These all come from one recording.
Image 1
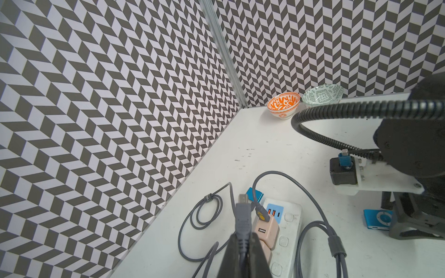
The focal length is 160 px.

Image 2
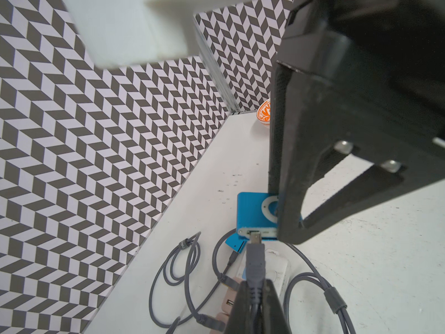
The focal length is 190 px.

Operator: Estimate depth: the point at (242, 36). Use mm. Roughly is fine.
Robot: 542mm
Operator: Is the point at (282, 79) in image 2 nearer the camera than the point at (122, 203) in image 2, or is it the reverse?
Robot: The point at (282, 79) in image 2
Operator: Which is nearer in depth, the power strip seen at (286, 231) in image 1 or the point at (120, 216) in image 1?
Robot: The power strip seen at (286, 231) in image 1
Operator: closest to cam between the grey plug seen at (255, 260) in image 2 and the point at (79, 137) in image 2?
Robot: The grey plug seen at (255, 260) in image 2
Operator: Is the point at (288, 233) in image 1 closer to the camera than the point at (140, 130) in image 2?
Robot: Yes
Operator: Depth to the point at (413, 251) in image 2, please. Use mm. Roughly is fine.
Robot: 211mm
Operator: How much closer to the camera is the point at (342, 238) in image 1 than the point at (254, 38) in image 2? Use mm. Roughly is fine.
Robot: 262mm
